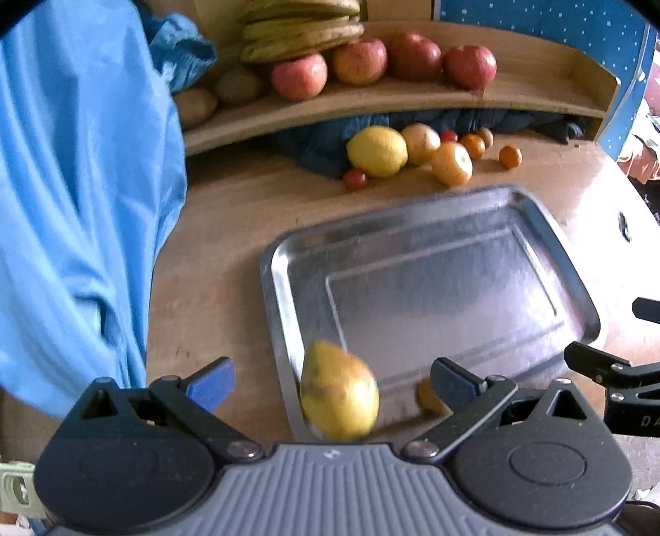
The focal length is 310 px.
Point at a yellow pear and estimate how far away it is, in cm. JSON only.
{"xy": [338, 396], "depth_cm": 17.4}
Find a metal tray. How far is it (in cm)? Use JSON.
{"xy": [453, 230], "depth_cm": 27.8}
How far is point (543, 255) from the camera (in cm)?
25.6
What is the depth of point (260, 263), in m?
0.266
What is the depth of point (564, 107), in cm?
28.0
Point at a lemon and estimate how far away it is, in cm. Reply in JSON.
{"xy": [378, 150], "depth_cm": 28.4}
